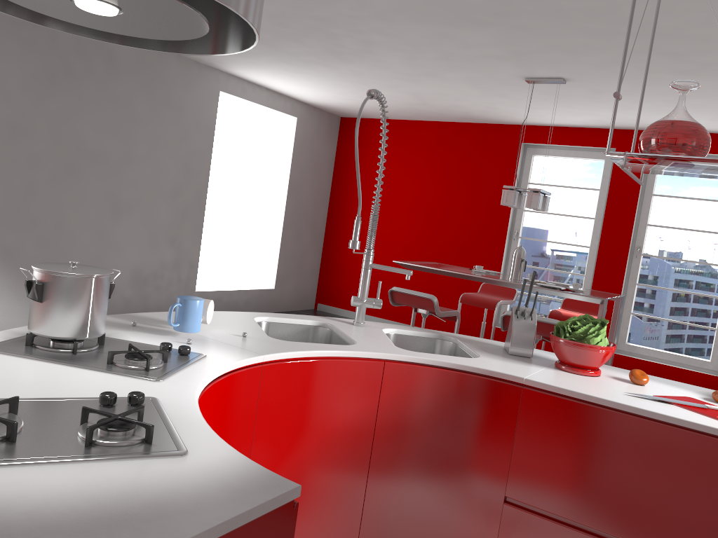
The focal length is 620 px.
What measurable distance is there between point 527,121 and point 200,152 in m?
3.48

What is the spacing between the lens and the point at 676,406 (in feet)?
6.23

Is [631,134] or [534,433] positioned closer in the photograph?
[534,433]

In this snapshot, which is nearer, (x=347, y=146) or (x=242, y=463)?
(x=242, y=463)

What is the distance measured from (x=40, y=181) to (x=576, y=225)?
5234 mm

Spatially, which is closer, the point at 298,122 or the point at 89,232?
the point at 89,232

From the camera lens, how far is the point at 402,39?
4.39 metres

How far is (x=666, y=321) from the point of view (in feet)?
20.7

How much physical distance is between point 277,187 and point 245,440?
6.10m

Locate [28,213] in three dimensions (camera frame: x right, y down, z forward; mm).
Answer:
(-2616, -441, 4920)

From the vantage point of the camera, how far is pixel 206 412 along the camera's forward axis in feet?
5.03

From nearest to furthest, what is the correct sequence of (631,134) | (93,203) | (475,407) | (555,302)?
(475,407) → (93,203) → (631,134) → (555,302)

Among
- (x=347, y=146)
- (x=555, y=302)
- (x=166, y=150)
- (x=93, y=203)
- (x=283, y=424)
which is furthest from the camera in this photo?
(x=347, y=146)

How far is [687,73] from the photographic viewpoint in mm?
4246

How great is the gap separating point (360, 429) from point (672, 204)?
539cm

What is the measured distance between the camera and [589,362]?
2144mm

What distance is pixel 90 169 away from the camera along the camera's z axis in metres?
5.31

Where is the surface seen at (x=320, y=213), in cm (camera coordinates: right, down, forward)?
(-51, -74, 822)

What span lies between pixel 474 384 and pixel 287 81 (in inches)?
200

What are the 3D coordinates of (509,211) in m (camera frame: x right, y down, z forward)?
(1.70, -0.65, 7.04)

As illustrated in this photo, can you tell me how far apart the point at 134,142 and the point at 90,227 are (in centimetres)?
87

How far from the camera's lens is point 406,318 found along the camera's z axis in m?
7.72

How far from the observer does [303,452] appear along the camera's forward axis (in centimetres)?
198
